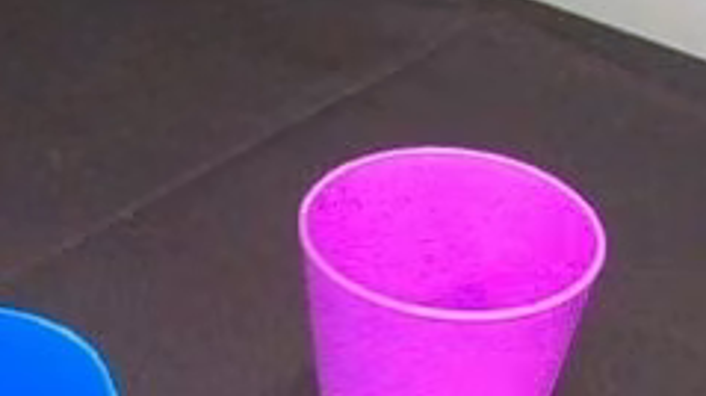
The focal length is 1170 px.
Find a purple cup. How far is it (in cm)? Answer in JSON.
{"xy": [453, 258], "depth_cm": 28.3}
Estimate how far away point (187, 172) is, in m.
0.414
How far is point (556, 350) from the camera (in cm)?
24.4
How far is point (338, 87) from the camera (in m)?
0.466
